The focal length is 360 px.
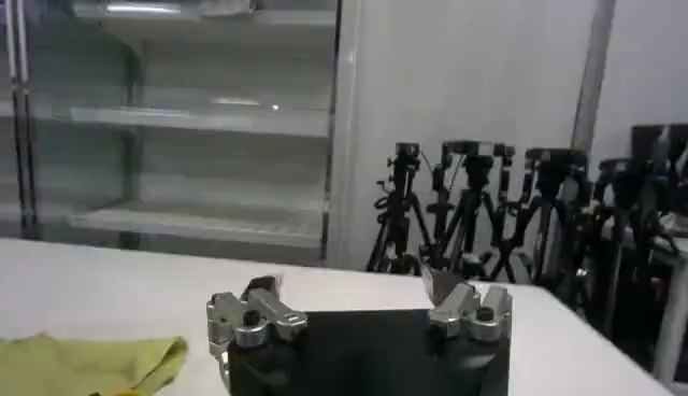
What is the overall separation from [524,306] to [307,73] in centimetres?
122.7

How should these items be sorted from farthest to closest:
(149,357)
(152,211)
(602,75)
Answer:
(602,75) → (152,211) → (149,357)

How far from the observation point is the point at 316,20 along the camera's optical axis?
108.1 cm

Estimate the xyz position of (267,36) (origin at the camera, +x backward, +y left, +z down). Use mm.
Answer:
(-1253, 287, -595)

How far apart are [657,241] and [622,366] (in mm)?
896

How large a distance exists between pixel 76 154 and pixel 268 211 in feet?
2.315

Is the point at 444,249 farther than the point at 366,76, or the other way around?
the point at 366,76

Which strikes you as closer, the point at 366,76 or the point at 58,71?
the point at 58,71

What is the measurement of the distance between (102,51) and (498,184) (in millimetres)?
1643

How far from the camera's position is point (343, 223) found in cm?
164.5

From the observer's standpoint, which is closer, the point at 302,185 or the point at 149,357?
the point at 149,357

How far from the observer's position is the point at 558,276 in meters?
1.188

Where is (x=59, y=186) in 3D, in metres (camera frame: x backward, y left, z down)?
(-1.204, 0.987, -0.062)

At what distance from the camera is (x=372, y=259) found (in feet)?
4.967

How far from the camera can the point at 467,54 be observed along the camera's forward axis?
1.582m

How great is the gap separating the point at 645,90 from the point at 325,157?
4.766ft

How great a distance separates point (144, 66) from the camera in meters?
1.510

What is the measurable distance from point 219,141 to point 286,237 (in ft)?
2.028

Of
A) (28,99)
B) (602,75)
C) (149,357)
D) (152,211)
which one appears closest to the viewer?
(149,357)

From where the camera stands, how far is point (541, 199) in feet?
4.209

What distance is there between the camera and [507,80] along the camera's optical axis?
1592 mm

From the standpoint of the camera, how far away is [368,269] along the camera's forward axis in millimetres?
1548

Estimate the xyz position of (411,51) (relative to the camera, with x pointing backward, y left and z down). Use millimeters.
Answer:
(-1590, -282, -687)
